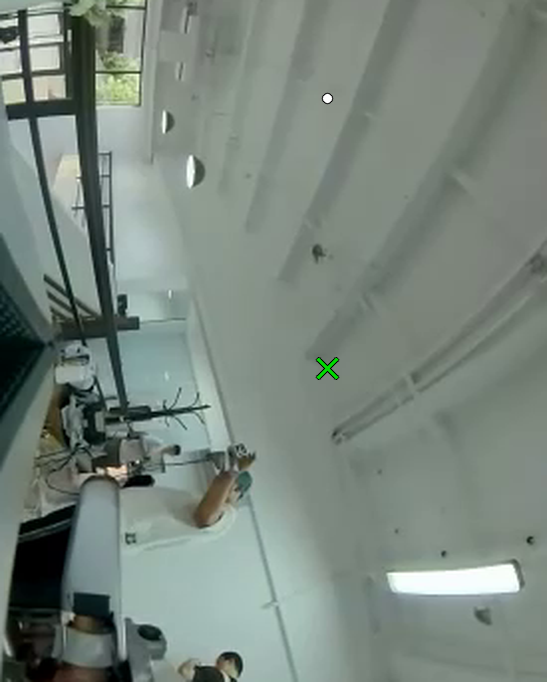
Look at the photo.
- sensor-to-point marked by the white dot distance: 3.5 m.
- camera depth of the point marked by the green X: 4.4 m.
